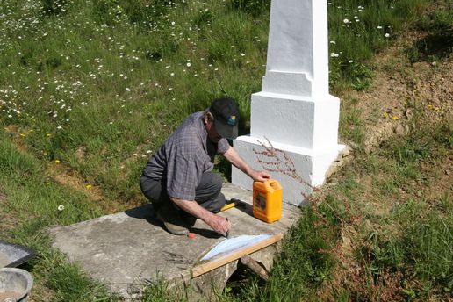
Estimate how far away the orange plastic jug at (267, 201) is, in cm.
394.1
